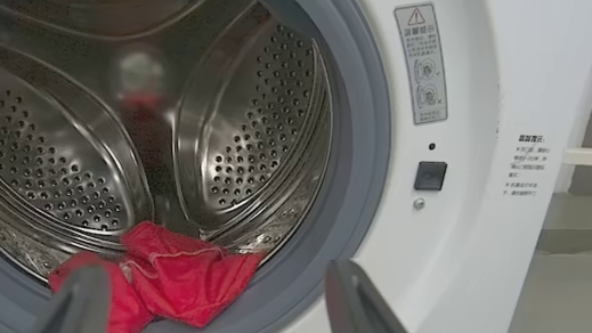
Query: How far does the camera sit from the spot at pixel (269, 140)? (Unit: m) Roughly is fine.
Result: ~0.75m.
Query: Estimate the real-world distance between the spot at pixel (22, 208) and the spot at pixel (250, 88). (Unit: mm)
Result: ~324mm.
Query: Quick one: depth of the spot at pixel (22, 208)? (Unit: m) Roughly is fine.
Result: ~0.66m.
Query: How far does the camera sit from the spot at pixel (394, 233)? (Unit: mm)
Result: ~427mm.
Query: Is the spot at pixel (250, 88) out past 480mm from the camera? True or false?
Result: True.
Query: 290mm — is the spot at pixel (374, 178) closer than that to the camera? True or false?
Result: False.
